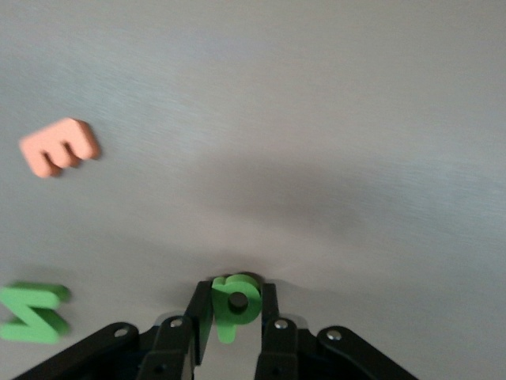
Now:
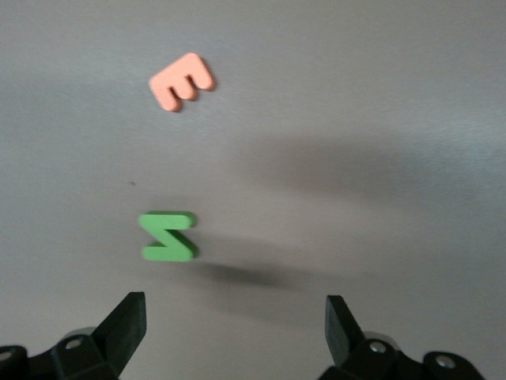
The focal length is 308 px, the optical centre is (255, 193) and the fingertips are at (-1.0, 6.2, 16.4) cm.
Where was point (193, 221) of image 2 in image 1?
[63, 296]
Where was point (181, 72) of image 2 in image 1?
[57, 137]
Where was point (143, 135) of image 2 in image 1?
[13, 199]
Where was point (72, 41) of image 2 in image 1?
out of view
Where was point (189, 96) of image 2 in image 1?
[66, 164]
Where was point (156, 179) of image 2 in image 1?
[25, 247]
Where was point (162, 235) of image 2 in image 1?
[24, 312]
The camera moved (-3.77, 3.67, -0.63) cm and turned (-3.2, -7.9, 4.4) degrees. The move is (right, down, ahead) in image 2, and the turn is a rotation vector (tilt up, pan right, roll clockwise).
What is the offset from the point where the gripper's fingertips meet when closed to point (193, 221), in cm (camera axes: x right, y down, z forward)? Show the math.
Same point in image 1: (63, 296)
Lens distortion: small
Corrected for the turn = (63, 296) rotated by (3.2, 7.9, -4.4) degrees = (127, 282)
Shift in x = 127 − 193 = -66 px
Pixels from centre = 127 − 255 = -128 px
Depth = (focal length × move right − pixels from centre × move ahead) / shift = (308 × (-3.77) − (-128) × (-0.63)) / (-66) = (-1161.16 − 80.64) / (-66) = -1241.8 / (-66) = 18.8 cm
Right of the camera = (x − centre x) × depth / focal length = (193 − 255) × 18.8 / 308 = -3.8 cm
Down from the camera = (y − centre y) × depth / focal length = (221 − 193) × 18.8 / 308 = 1.7 cm
Offset = (right, down, depth) − fingertips = (-3.8, 1.7, 18.8) − (-1.0, 6.2, 16.4) = (-2.8, -4.5, 2.4) cm
If I closed now, would that point be between the fingertips? no
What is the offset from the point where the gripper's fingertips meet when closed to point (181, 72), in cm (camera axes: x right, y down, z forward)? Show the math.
Same point in image 1: (57, 137)
Lens distortion: small
Corrected for the turn = (57, 137) rotated by (3.2, 7.9, -4.4) degrees = (107, 137)
Shift in x = 107 − 181 = -74 px
Pixels from centre = 107 − 255 = -148 px
Depth = (focal length × move right − pixels from centre × move ahead) / shift = (308 × (-3.77) − (-148) × (-0.63)) / (-74) = (-1161.16 − 93.24) / (-74) = -1254.4 / (-74) = 17.0 cm
Right of the camera = (x − centre x) × depth / focal length = (181 − 255) × 17.0 / 308 = -4.1 cm
Down from the camera = (y − centre y) × depth / focal length = (72 − 193) × 17.0 / 308 = -6.7 cm
Offset = (right, down, depth) − fingertips = (-4.1, -6.7, 17.0) − (-1.0, 6.2, 16.4) = (-3.1, -12.9, 0.6) cm
If I closed now, would that point be between the fingertips? no
